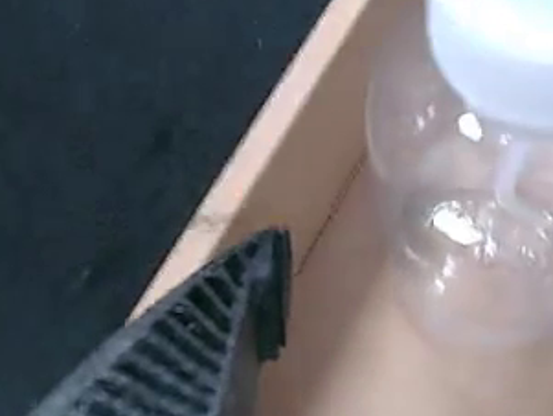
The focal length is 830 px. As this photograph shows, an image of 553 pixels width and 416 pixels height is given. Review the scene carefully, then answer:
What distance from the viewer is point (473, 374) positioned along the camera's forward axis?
0.17 meters

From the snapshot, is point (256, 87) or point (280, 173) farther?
point (256, 87)

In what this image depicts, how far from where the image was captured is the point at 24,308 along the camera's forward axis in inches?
7.67

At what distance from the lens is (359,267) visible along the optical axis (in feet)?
0.60

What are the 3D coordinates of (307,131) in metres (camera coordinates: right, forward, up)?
(0.005, 0.149, 0.014)

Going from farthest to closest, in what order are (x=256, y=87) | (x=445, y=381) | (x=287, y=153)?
(x=256, y=87)
(x=445, y=381)
(x=287, y=153)

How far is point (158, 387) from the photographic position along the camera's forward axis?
0.326ft

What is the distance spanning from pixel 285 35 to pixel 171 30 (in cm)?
2.8

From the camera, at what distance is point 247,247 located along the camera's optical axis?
13.5cm

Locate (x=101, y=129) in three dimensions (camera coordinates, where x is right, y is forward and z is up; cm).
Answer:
(-4.1, 20.2, 1.9)

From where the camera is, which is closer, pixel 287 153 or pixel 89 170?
pixel 287 153

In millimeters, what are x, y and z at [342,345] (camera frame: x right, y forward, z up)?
(14, 179, -29)

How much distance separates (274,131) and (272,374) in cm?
6.1

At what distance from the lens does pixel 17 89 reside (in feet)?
0.69

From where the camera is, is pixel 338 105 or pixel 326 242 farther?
pixel 326 242

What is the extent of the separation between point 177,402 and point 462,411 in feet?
0.29

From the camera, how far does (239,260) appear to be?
12.5cm

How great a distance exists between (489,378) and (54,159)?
0.362 ft

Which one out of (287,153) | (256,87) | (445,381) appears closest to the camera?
(287,153)

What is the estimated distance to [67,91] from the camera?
0.678ft

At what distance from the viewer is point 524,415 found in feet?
0.55
